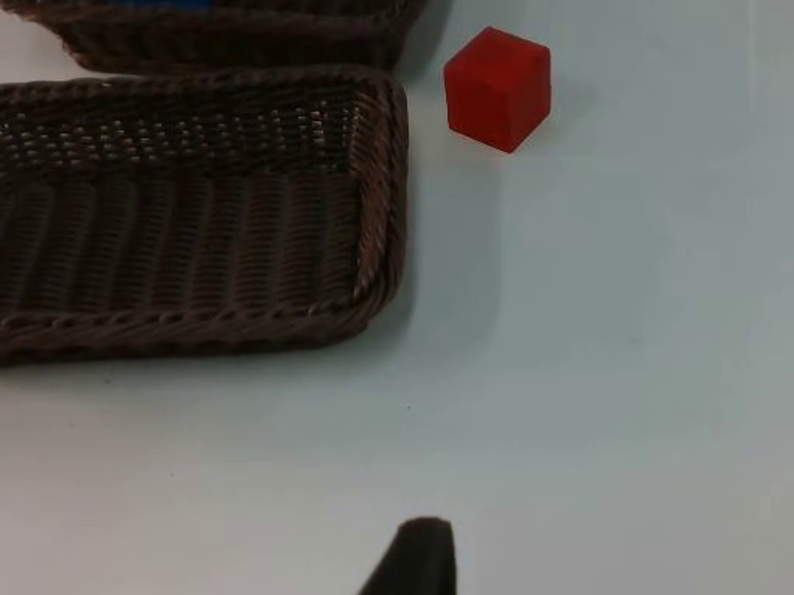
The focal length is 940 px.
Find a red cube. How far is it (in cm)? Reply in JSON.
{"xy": [499, 80], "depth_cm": 56.1}
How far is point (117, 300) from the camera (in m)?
0.510
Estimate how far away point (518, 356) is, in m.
0.488
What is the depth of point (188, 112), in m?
0.554
